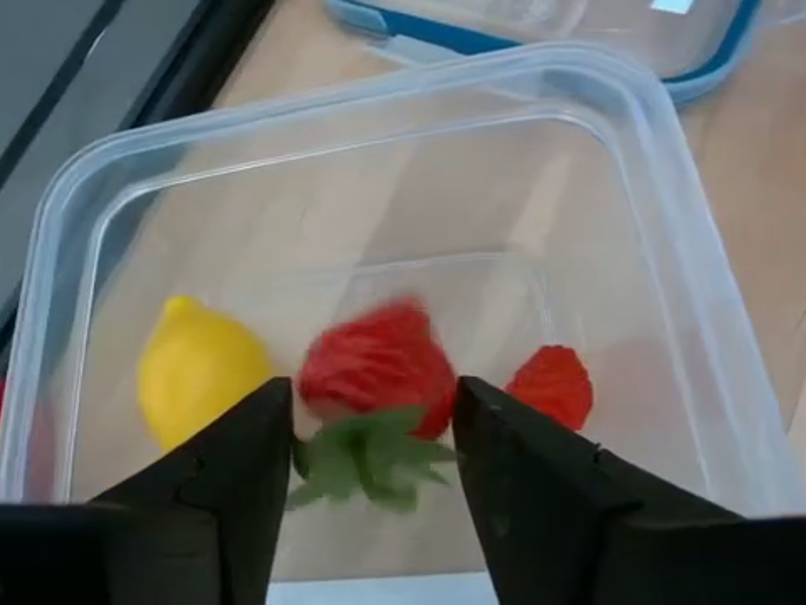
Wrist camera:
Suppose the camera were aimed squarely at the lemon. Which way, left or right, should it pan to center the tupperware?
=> right
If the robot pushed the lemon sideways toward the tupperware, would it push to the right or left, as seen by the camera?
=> right
